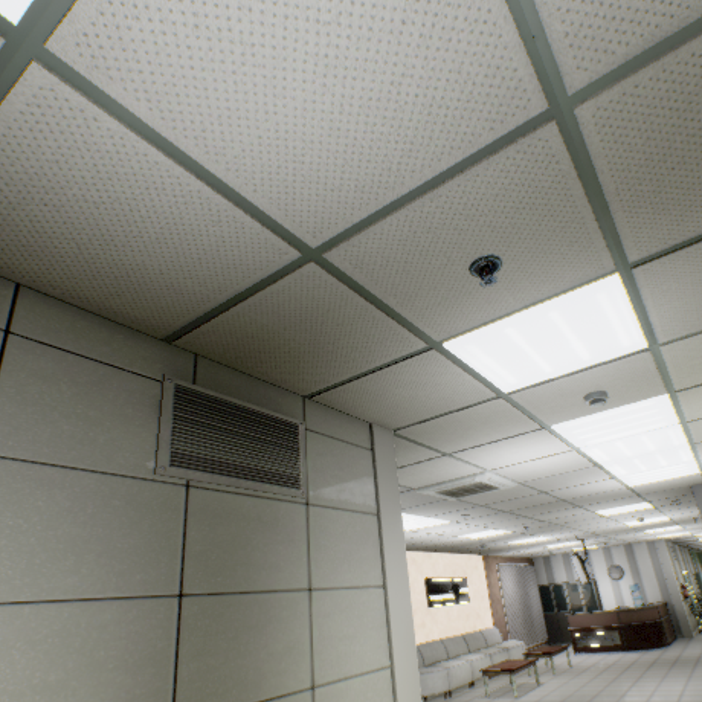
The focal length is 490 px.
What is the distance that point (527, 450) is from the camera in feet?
15.5

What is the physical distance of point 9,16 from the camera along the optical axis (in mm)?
1276

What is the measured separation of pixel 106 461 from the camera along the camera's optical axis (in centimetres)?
209

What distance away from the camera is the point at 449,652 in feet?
37.9

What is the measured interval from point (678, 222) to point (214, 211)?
1.81 m

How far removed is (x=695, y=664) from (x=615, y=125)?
45.8 ft

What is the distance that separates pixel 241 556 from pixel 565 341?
2.13 meters

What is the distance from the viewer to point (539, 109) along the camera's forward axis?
1.51 metres

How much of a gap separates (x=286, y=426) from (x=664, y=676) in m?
11.6

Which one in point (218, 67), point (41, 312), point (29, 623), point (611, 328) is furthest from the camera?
point (611, 328)

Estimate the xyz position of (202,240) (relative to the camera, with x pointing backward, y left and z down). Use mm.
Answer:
(-1927, 543, -396)

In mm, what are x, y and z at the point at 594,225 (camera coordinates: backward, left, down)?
(-1944, -980, -494)

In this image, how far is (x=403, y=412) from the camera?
3589 mm

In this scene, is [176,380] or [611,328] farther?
[611,328]

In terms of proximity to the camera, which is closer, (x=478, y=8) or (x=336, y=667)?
(x=478, y=8)

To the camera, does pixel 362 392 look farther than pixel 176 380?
Yes

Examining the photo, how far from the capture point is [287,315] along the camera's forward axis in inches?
93.9

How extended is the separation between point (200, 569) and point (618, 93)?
2423 millimetres

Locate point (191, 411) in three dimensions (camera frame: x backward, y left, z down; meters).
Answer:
(-2.49, 0.78, 0.32)

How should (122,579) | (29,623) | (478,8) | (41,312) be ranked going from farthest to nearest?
(41,312) > (122,579) > (29,623) > (478,8)

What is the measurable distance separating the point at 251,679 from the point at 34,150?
7.38 feet

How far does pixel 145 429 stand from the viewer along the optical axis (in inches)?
90.1

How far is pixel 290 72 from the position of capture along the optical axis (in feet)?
4.58
